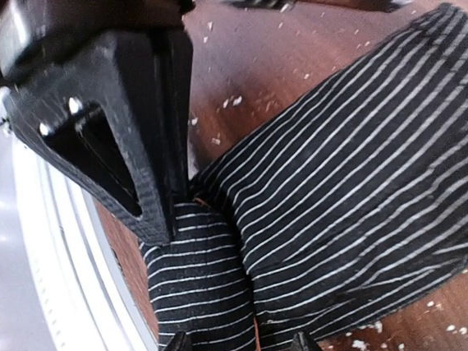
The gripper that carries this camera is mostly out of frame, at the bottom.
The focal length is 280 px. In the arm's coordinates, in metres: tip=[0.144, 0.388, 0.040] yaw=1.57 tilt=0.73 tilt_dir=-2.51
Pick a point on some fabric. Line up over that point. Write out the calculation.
Fabric: at (356, 201)
Spot straight below the gripper: (253, 337)
Gap right in the image: about 0.040 m
Gap up in the image: about 0.052 m
Image right, in the arm's axes = (cos(yaw), sin(yaw)) = (cos(1.57), sin(1.57)) = (0.001, 1.000)
Image up, in the arm's axes = (-sin(yaw), cos(yaw)) = (-1.000, 0.001)
Move = gap right * image right + gap up * image up = 0.040 * (0.001, 1.000) + 0.052 * (-1.000, 0.001) = (-0.052, 0.040) m
Goal = tip + move = (0.144, 0.388) + (-0.052, 0.040) = (0.092, 0.428) m
Length of the move = sqrt((-0.052)^2 + 0.040^2) = 0.066 m
Lined up before moving (within 0.02 m)? 0.066 >= 0.02, so no
